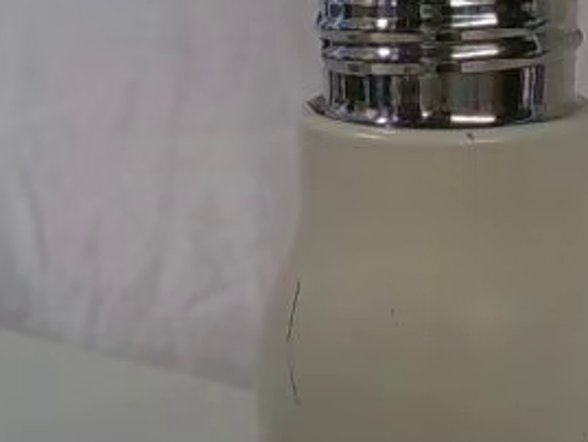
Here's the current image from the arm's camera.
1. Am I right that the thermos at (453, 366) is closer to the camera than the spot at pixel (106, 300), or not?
Yes.
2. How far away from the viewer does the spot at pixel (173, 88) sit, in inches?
24.3 in.
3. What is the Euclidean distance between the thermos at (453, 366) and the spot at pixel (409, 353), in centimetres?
0.7 cm.
